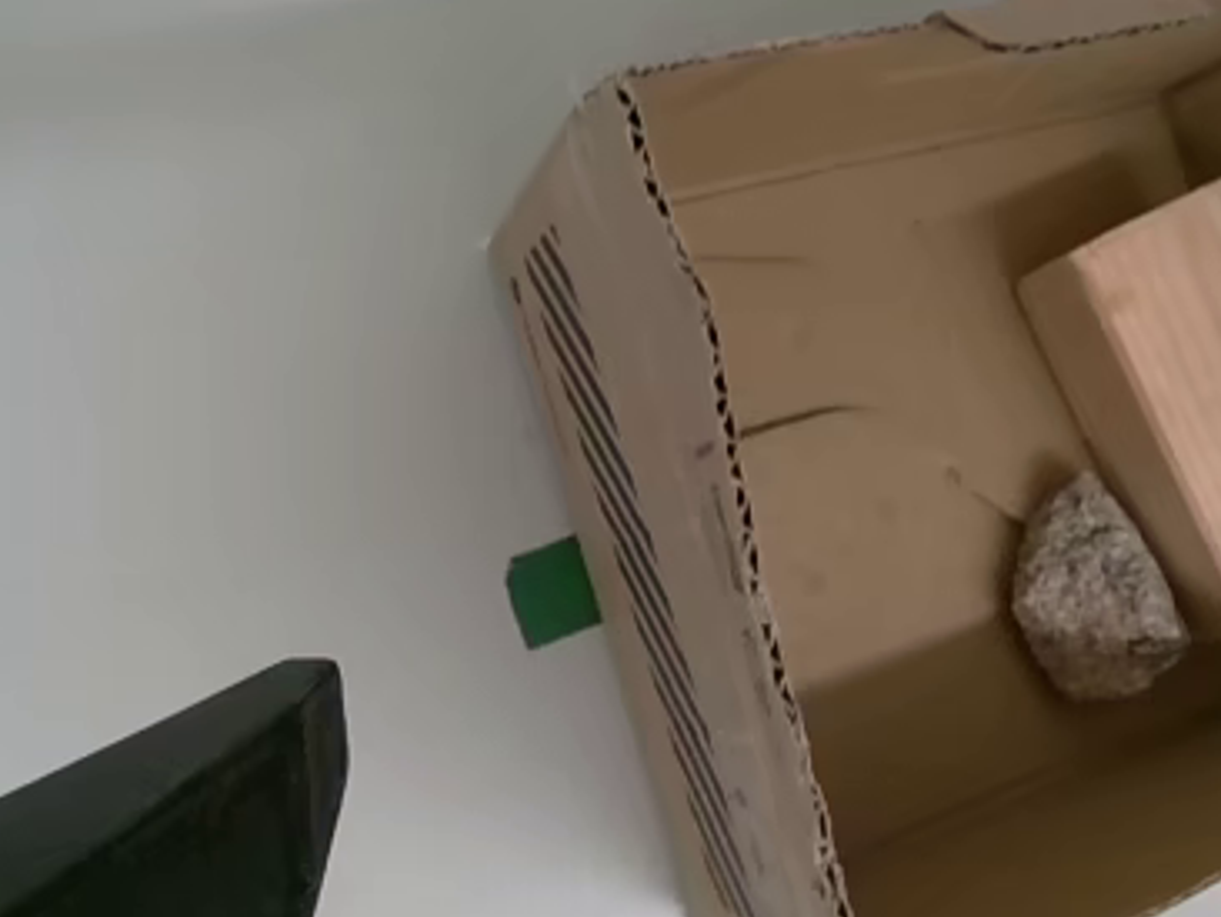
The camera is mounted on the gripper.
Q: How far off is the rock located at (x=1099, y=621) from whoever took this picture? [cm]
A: roughly 38.2 centimeters
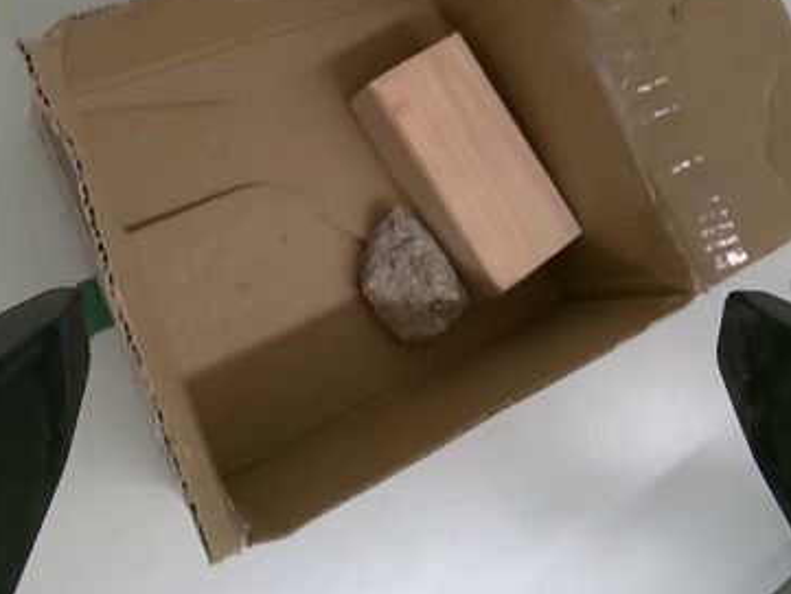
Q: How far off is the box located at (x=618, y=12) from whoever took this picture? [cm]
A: roughly 38.4 centimeters
